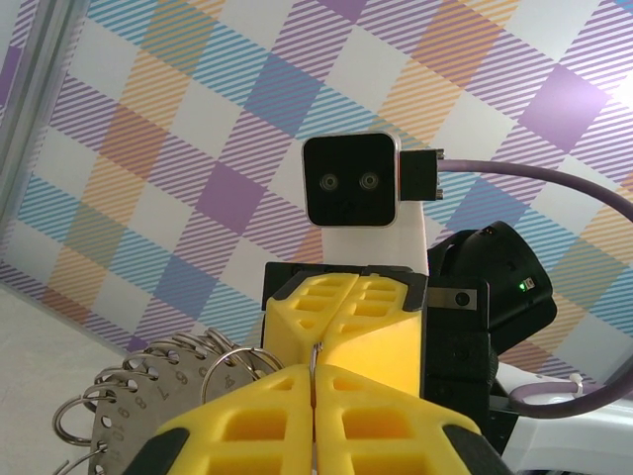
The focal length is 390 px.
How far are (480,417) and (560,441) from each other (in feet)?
0.521

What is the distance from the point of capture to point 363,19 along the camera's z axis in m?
0.526

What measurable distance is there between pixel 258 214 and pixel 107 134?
0.885ft

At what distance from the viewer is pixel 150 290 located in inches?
26.25

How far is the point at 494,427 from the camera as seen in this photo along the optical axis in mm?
247

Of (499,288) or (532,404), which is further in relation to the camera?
(532,404)

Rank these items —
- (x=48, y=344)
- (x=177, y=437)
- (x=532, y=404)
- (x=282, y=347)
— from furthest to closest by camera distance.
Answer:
1. (x=48, y=344)
2. (x=532, y=404)
3. (x=282, y=347)
4. (x=177, y=437)

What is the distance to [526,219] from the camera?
57.4 cm

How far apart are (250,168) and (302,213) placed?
0.105 metres

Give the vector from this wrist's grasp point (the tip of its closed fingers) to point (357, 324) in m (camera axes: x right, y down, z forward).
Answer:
(0.012, -0.012, 0.013)

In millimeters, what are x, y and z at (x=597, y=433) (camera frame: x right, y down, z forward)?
(196, 133, 262)

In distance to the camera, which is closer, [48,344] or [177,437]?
[177,437]

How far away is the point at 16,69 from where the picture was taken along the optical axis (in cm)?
55.8

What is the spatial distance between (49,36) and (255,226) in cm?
40.0

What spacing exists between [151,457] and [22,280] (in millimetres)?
800

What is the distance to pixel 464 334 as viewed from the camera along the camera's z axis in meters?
0.166

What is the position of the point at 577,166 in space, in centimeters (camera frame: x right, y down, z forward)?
(37.9, -10.3, 54.7)

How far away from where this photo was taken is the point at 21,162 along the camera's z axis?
61.6 centimetres

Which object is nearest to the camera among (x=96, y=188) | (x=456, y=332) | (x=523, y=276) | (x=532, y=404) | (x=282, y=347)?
(x=282, y=347)

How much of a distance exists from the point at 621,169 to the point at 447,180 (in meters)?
0.239

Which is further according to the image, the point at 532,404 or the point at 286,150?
the point at 286,150

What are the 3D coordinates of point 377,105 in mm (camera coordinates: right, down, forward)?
(95, -191, 554)

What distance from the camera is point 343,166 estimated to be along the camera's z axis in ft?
0.566

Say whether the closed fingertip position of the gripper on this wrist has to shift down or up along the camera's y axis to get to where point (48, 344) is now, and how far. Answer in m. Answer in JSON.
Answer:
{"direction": "down", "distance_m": 0.120}

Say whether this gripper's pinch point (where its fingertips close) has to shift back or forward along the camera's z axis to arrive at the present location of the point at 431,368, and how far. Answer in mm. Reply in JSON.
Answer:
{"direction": "forward", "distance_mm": 72}

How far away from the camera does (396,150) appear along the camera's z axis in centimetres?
16.6

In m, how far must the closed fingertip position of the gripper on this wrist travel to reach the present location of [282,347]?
0.020
